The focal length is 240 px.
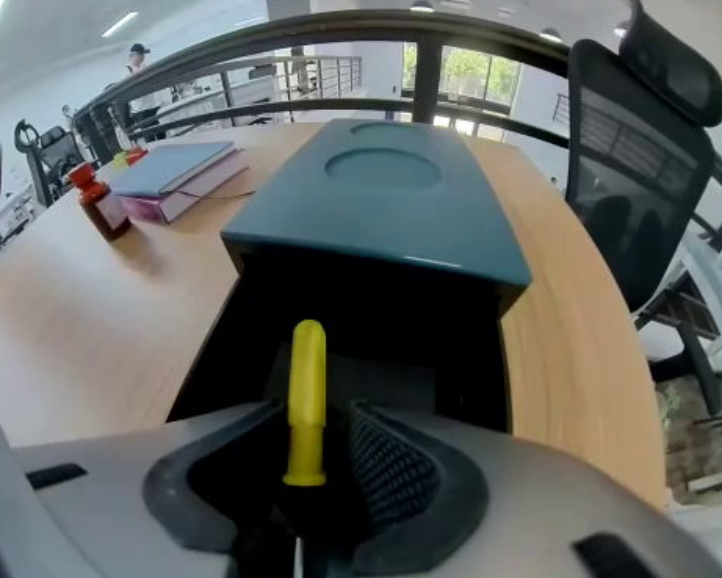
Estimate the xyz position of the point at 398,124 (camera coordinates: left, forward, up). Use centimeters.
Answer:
(-4.8, 23.6, 18.3)

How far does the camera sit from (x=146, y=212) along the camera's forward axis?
0.709ft

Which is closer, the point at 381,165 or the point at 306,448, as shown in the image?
the point at 306,448

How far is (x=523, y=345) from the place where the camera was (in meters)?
0.154

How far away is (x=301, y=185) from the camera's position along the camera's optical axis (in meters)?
0.138

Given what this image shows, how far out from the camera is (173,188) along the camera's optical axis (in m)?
0.208

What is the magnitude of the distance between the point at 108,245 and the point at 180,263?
15.4 centimetres

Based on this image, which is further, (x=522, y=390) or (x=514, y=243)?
(x=522, y=390)

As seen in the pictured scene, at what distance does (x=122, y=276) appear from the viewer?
16.5 cm

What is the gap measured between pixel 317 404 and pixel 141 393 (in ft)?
0.406

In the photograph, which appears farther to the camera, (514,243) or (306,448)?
(514,243)

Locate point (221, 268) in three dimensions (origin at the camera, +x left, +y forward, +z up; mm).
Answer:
(120, 181, 18)

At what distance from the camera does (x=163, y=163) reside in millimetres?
246

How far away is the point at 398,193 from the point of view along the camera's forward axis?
0.445 ft

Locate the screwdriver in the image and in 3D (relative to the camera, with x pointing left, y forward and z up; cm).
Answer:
(307, 398), at (2.3, 10.1, -5.1)

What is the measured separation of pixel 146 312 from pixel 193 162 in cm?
21.7

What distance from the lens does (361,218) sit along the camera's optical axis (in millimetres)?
119

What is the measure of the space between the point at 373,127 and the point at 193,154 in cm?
25.5
